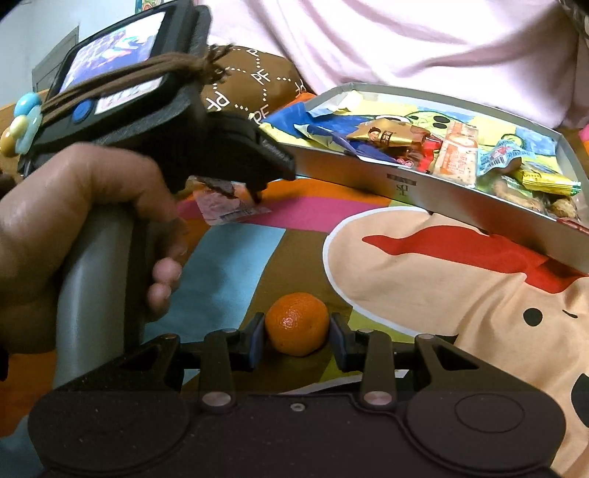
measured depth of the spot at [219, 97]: 0.301 metres
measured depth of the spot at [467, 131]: 0.224 metres
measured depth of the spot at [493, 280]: 0.145 metres
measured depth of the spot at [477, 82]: 0.312 metres
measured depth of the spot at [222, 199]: 0.235 metres
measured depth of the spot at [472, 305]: 0.145 metres
